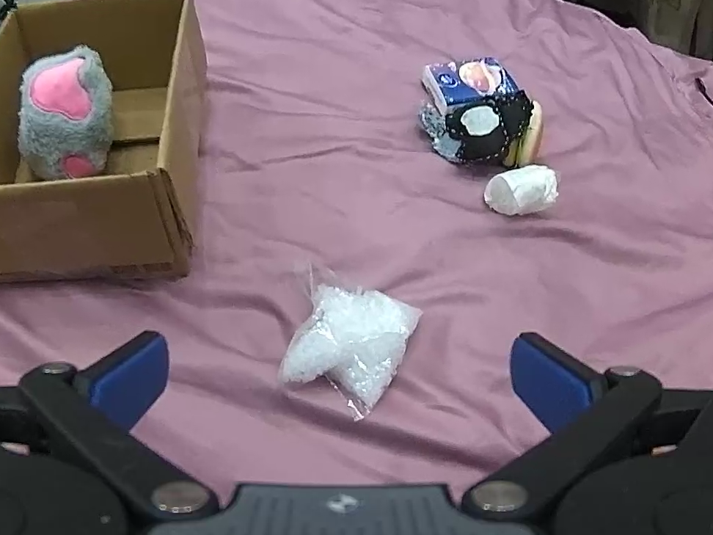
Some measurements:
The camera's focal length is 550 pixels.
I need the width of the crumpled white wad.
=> 0.033 metres.
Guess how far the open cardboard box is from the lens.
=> 0.284 metres.
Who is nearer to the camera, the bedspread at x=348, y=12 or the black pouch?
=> The black pouch.
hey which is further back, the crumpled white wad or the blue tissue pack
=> The blue tissue pack.
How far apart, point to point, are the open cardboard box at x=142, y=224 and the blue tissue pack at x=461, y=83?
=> 0.295 metres.
